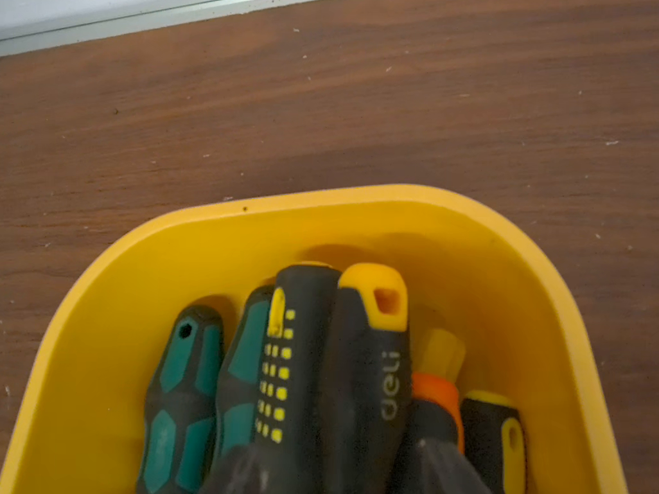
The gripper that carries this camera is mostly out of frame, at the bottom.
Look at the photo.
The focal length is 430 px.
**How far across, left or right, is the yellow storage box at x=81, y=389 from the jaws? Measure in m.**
0.088 meters left

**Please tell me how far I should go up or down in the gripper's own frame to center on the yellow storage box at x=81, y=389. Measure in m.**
0.025 meters down

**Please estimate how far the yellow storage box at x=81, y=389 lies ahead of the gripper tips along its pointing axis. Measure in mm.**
46 millimeters

